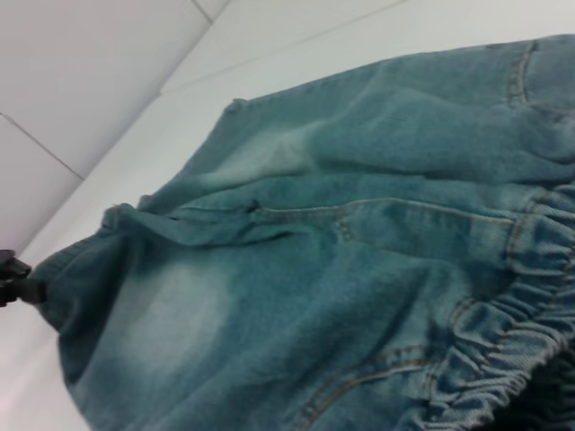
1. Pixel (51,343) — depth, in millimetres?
534
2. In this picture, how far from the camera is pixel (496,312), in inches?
8.5
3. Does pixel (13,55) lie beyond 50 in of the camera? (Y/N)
N
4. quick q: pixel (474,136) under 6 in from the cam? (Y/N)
N
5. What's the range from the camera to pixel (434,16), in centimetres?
47.5
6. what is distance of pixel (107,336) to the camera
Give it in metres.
0.457
